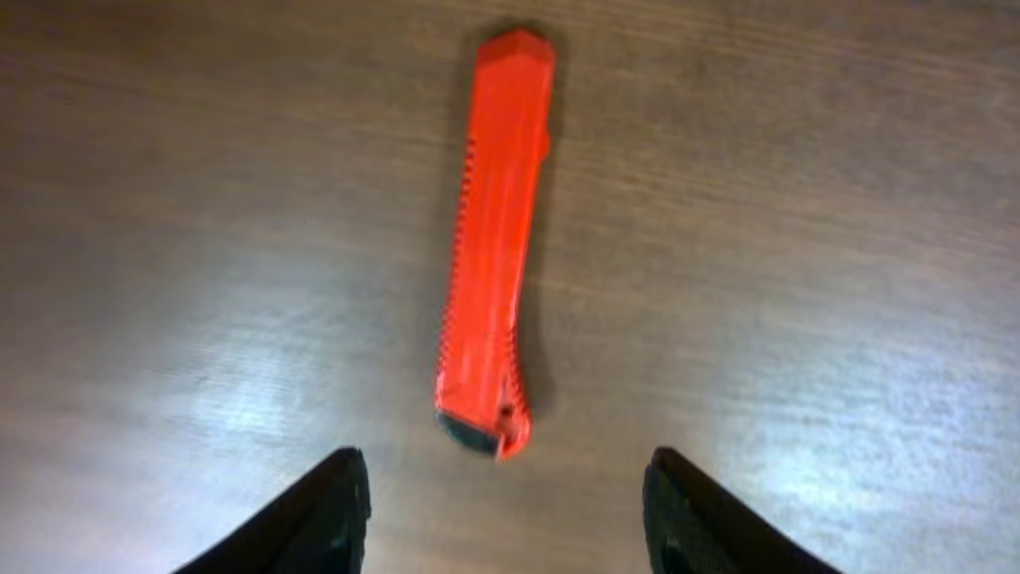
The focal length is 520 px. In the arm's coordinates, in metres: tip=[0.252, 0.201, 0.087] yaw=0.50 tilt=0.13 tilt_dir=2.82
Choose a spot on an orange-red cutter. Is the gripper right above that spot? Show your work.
Orange-red cutter: at (496, 239)
Spot straight below the gripper: (534, 285)
Gap right in the image ≈ -0.012 m
Gap up in the image ≈ 0.019 m
Image right, in the arm's axes = (cos(yaw), sin(yaw)) = (cos(0.50), sin(0.50)) = (0.878, 0.479)
Image up, in the arm's axes = (-sin(yaw), cos(yaw)) = (-0.479, 0.878)
Move = gap right × image right + gap up × image up = -0.012 × (0.878, 0.479) + 0.019 × (-0.479, 0.878) = (-0.020, 0.011) m
Goal = tip + move = (0.252, 0.201) + (-0.020, 0.011) = (0.232, 0.212) m
Distance to move = √((-0.020)² + 0.011²) = 0.023 m
Lined up (within 0.02 m)? 0.023 ≥ 0.02, so no
